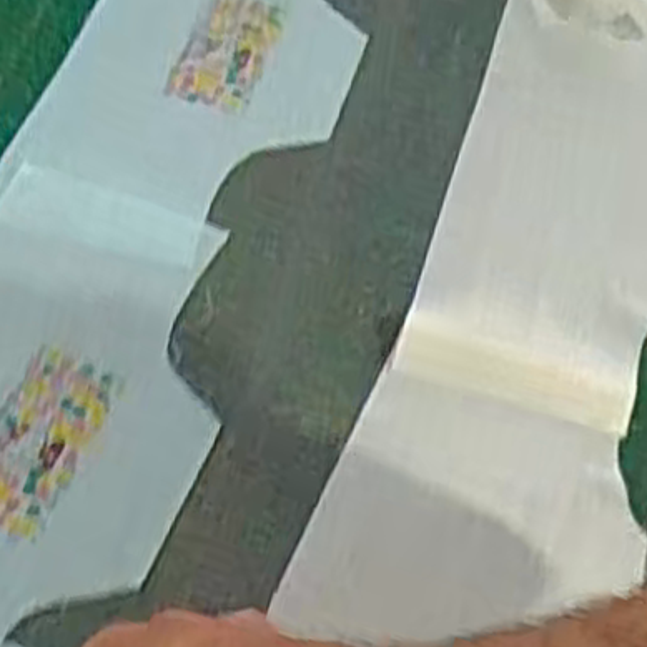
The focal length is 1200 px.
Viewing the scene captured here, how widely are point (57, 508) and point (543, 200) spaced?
32.5 centimetres

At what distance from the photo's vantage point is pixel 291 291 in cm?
64.1

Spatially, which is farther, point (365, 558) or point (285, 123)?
point (285, 123)

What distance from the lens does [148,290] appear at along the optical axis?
635mm

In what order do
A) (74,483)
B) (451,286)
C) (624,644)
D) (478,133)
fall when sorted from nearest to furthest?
(624,644), (74,483), (451,286), (478,133)

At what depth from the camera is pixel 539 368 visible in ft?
2.009

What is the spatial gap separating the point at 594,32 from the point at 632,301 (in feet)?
0.713

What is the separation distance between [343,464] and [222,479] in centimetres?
6.0

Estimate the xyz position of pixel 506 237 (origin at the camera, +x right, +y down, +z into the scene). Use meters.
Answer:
(0.100, -0.047, 0.666)

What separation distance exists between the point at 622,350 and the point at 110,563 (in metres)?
0.286

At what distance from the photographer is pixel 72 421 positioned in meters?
0.580

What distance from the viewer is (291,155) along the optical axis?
0.708m

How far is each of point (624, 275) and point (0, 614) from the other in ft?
1.222

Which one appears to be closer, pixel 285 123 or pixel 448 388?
pixel 448 388

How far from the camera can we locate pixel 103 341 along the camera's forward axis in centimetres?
60.9

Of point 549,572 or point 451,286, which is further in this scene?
point 451,286

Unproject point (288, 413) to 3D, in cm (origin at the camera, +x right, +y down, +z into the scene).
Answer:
(-1.8, 4.5, 60.2)

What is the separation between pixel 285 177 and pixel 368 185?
0.048 meters

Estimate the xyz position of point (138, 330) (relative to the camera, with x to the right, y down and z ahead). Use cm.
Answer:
(-9.4, 0.4, 61.3)

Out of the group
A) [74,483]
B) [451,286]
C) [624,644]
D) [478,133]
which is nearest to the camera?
[624,644]

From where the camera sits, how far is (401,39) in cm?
76.8

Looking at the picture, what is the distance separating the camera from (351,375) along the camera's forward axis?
61.0cm

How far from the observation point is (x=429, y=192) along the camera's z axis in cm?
68.1
